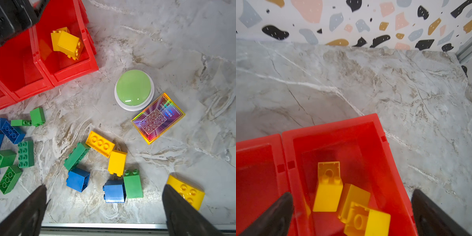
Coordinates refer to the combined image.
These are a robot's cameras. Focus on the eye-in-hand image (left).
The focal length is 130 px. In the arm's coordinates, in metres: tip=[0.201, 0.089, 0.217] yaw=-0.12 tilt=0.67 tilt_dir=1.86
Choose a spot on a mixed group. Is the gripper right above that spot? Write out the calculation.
Mixed group: at (117, 163)
Where the gripper would land: (132, 154)
Error right in the picture ~ -0.027 m
Error up in the picture ~ -0.013 m
Picture right, in the arm's axes = (cos(yaw), sin(yaw)) = (cos(-0.12), sin(-0.12)) = (0.993, -0.120)
Picture up, in the arm's axes = (-sin(yaw), cos(yaw)) = (0.120, 0.993)
Move = error right * picture right + error up * picture up = -0.027 * (0.993, -0.120) + (-0.013) * (0.120, 0.993) = (-0.028, -0.010) m
Goal = tip + move = (0.201, 0.089) + (-0.028, -0.010) = (0.173, 0.079) m
Distance to move = sqrt((-0.028)**2 + (-0.010)**2) = 0.030 m
Lined up (within 0.02 m)? 0.030 >= 0.02, so no
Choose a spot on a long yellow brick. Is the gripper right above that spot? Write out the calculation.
Long yellow brick: at (100, 144)
Where the gripper would land: (132, 154)
Error right in the picture ~ -0.072 m
Error up in the picture ~ 0.021 m
Picture right, in the arm's axes = (cos(yaw), sin(yaw)) = (cos(-0.12), sin(-0.12)) = (0.993, -0.120)
Picture up, in the arm's axes = (-sin(yaw), cos(yaw)) = (0.120, 0.993)
Move = error right * picture right + error up * picture up = -0.072 * (0.993, -0.120) + 0.021 * (0.120, 0.993) = (-0.069, 0.029) m
Goal = tip + move = (0.201, 0.089) + (-0.069, 0.029) = (0.132, 0.118) m
Distance to move = sqrt((-0.069)**2 + 0.029**2) = 0.075 m
Lined up (within 0.02 m)? 0.075 >= 0.02, so no
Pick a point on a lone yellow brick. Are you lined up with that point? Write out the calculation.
Lone yellow brick: at (190, 194)
Where the gripper would land: (132, 154)
Error right in the picture ~ 0.102 m
Error up in the picture ~ -0.058 m
Picture right, in the arm's axes = (cos(yaw), sin(yaw)) = (cos(-0.12), sin(-0.12)) = (0.993, -0.120)
Picture up, in the arm's axes = (-sin(yaw), cos(yaw)) = (0.120, 0.993)
Move = error right * picture right + error up * picture up = 0.102 * (0.993, -0.120) + (-0.058) * (0.120, 0.993) = (0.094, -0.070) m
Goal = tip + move = (0.201, 0.089) + (0.094, -0.070) = (0.295, 0.019) m
Distance to move = sqrt(0.094**2 + (-0.070)**2) = 0.117 m
Lined up (within 0.02 m)? 0.117 >= 0.02, so no
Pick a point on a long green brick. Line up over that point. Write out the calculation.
Long green brick: at (76, 156)
Where the gripper would land: (132, 154)
Error right in the picture ~ -0.118 m
Error up in the picture ~ -0.003 m
Picture right, in the arm's axes = (cos(yaw), sin(yaw)) = (cos(-0.12), sin(-0.12)) = (0.993, -0.120)
Picture up, in the arm's axes = (-sin(yaw), cos(yaw)) = (0.120, 0.993)
Move = error right * picture right + error up * picture up = -0.118 * (0.993, -0.120) + (-0.003) * (0.120, 0.993) = (-0.118, 0.011) m
Goal = tip + move = (0.201, 0.089) + (-0.118, 0.011) = (0.083, 0.100) m
Distance to move = sqrt((-0.118)**2 + 0.011**2) = 0.119 m
Lined up already (within 0.02 m)? 0.119 >= 0.02, so no
